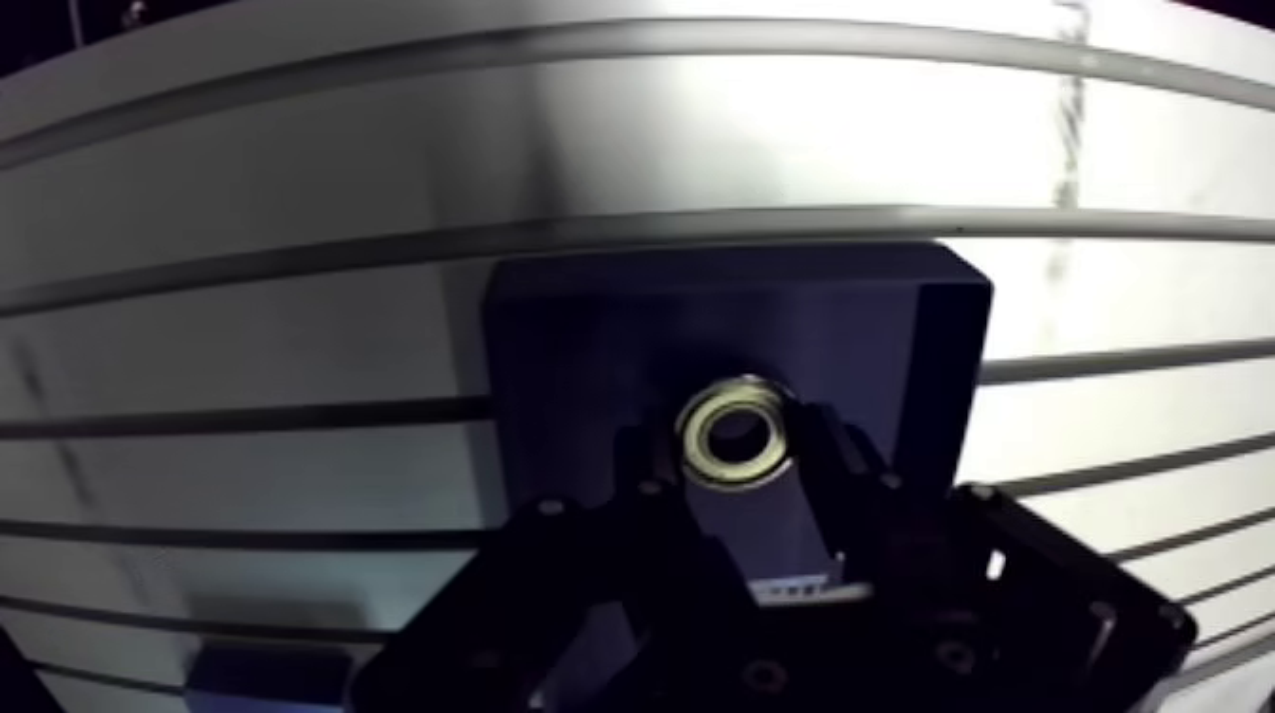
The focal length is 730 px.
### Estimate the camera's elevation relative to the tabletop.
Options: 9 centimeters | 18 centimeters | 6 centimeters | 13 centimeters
18 centimeters

